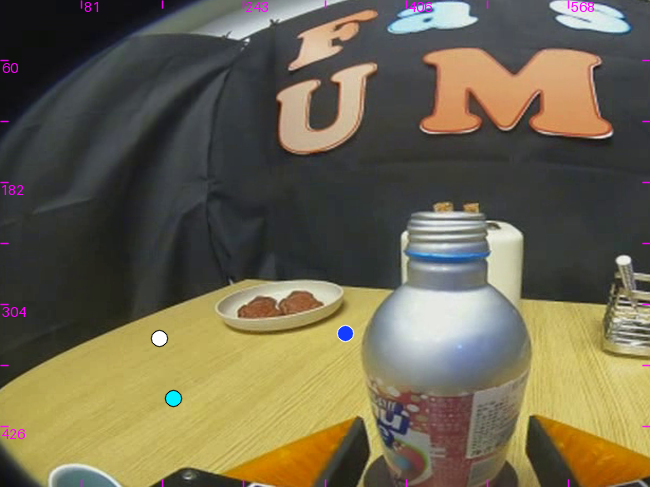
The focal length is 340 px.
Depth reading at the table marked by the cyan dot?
Looks like 29.1 centimetres.
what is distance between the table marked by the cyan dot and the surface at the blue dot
~24.1 centimetres
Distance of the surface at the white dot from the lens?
The surface at the white dot sits about 46.2 centimetres away.
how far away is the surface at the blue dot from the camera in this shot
I'd say 42.8 centimetres.
